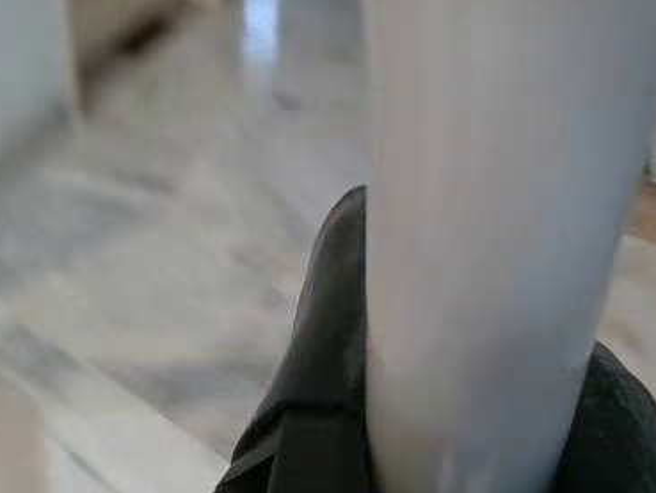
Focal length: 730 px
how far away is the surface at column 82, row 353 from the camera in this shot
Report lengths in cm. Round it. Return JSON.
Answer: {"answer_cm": 103}
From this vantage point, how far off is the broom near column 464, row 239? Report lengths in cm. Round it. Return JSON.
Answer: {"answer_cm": 6}
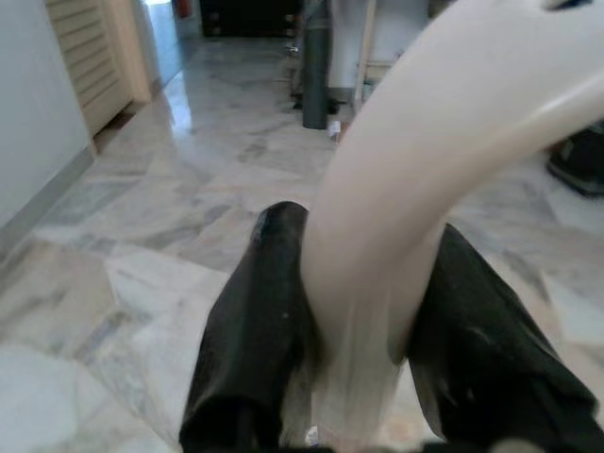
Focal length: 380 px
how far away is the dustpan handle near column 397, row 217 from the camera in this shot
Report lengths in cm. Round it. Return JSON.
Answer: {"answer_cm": 7}
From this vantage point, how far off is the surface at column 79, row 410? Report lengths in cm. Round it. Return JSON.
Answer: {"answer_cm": 80}
